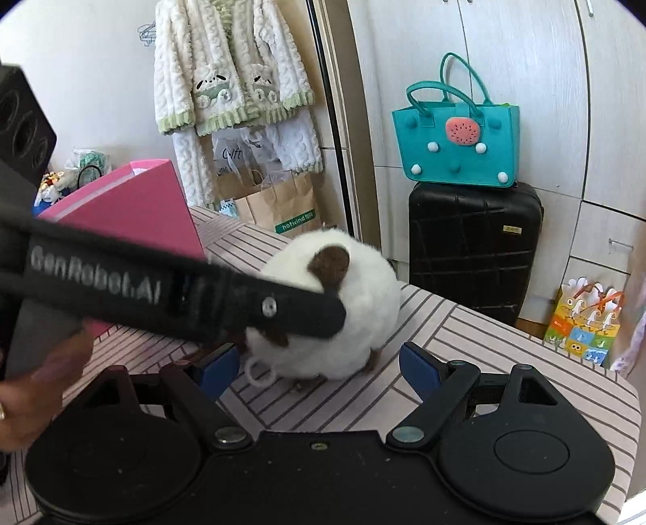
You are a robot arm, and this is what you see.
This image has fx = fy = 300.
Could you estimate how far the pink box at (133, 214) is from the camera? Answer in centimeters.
21.4 cm

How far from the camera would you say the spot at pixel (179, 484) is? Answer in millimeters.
38 mm

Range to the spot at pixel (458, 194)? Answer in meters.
0.647 m

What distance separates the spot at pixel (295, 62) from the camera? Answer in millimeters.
876 mm

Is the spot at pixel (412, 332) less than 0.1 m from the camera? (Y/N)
N

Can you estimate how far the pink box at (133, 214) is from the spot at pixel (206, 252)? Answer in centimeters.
10.3 cm

